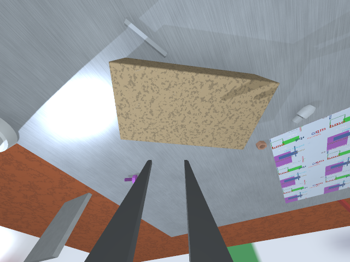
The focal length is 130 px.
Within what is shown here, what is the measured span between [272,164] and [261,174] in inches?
1.48

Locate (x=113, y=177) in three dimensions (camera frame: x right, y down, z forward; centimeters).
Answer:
(-15.3, 11.7, 31.9)

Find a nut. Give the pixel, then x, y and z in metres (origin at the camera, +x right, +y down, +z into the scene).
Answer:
(261,146), at (0.177, 0.032, 0.261)

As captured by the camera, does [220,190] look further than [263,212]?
No

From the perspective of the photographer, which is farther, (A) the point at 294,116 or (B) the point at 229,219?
(B) the point at 229,219

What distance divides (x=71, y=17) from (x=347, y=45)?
35.0 centimetres

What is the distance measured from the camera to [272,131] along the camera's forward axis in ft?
0.802

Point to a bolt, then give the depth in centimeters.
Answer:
[131, 178], 30.5 centimeters

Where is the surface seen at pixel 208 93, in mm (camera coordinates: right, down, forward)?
(39, -43, 146)

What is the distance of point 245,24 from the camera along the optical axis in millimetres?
155

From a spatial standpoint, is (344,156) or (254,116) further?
(344,156)

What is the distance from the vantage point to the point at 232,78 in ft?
0.449

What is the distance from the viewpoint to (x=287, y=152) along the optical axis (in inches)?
10.85

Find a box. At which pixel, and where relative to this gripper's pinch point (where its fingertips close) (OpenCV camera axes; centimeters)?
[187,103], offset (2.2, -6.1, 3.7)

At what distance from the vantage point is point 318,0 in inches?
5.66

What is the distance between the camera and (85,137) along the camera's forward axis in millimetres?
248

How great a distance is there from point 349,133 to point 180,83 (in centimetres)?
35.4

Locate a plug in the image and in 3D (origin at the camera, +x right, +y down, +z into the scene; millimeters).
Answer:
[303,113], at (211, -28, 209)

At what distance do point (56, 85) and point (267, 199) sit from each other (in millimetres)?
569

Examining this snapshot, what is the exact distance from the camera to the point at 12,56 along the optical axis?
17.2 centimetres

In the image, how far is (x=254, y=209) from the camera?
0.416 m
